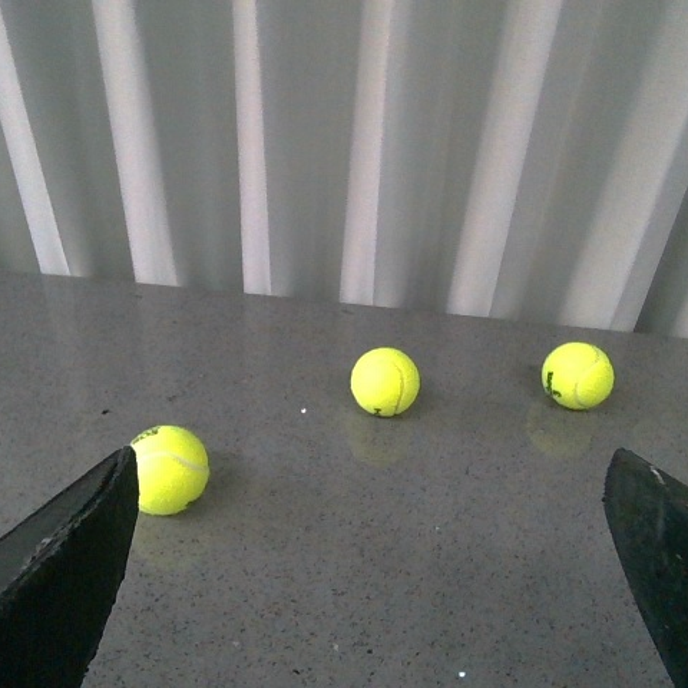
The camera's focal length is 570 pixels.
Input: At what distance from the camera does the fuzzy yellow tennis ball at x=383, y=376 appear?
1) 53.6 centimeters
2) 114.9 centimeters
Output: 1) 53.6 centimeters
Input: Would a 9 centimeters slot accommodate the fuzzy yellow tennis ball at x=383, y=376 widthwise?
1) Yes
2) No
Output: 1) Yes
